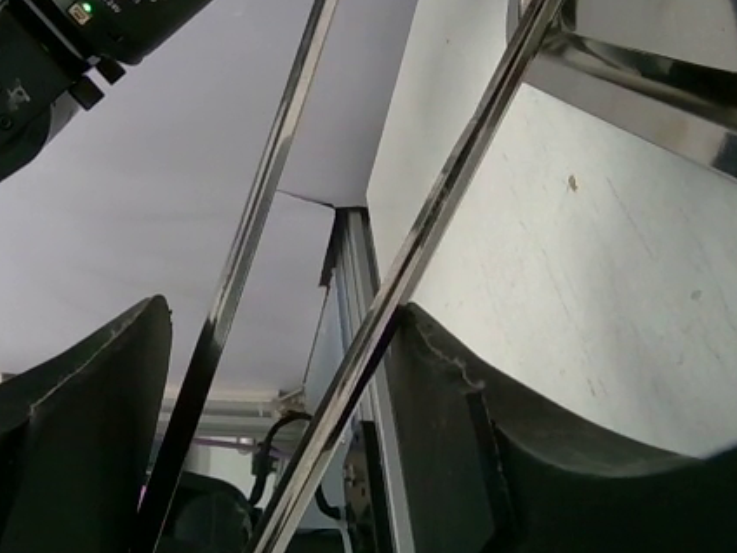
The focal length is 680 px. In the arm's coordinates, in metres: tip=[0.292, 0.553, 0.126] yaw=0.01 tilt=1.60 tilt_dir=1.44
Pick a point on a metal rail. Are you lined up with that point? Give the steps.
Metal rail: pixel (345, 402)
Going straight down, the gripper lands at: (700, 365)
Error right in the image: about 0.002 m
Error up in the image: about -0.022 m
Image right, in the arm's axes = (cos(yaw), sin(yaw)) = (cos(0.01), sin(0.01)) = (1.000, 0.010)
Image up, in the arm's axes = (-sin(yaw), cos(yaw)) = (-0.010, 1.000)
Move = error right * image right + error up * image up = 0.002 * (1.000, 0.010) + (-0.022) * (-0.010, 1.000) = (0.002, -0.022) m
Goal = tip + move = (0.292, 0.553) + (0.002, -0.022) = (0.294, 0.531) m
Length of the move = sqrt(0.002^2 + (-0.022)^2) = 0.022 m
Lined up (within 0.02 m)? 0.022 >= 0.02, so no
